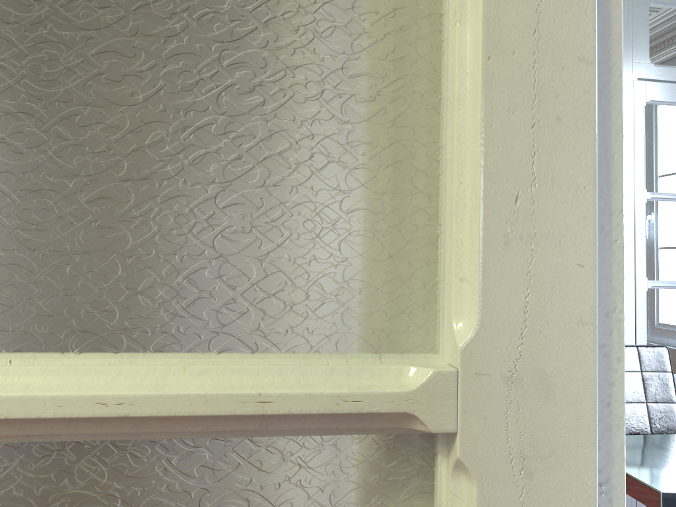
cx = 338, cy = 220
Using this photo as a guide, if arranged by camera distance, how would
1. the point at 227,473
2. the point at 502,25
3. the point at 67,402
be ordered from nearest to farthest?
1. the point at 67,402
2. the point at 227,473
3. the point at 502,25

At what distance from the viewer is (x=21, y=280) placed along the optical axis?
28 cm

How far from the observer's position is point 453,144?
1.03 ft

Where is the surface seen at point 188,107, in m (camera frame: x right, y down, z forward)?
(-0.08, -0.06, 0.30)

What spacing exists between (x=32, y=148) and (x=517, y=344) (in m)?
0.26

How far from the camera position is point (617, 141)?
33cm

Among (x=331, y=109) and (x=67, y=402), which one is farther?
(x=331, y=109)

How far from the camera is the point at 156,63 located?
0.96ft

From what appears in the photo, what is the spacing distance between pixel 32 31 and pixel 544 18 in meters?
0.26

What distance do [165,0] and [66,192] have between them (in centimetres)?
11

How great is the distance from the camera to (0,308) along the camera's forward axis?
0.90 feet

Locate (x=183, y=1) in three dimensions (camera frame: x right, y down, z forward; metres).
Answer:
(-0.08, -0.11, 0.30)

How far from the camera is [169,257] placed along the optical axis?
0.95 feet

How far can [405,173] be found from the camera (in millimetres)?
312

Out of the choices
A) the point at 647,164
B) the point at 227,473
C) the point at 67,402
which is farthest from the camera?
the point at 647,164

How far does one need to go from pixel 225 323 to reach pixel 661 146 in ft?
10.2

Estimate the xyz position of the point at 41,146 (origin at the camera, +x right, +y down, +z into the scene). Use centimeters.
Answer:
(-14, -4, 28)

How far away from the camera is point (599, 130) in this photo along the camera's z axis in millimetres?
331

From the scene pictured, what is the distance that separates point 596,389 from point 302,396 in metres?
0.15

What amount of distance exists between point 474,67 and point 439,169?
0.06 m

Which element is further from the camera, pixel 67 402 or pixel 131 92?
pixel 131 92

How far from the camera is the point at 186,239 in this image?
0.29 metres
